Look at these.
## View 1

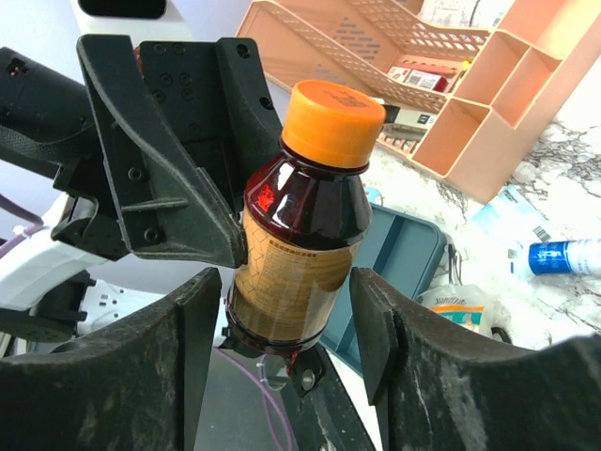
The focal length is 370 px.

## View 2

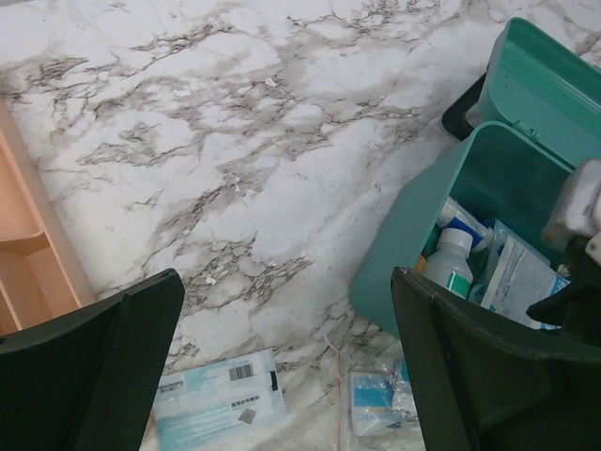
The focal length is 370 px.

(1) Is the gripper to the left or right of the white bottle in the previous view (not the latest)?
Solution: left
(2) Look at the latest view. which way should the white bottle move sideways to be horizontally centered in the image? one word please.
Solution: left
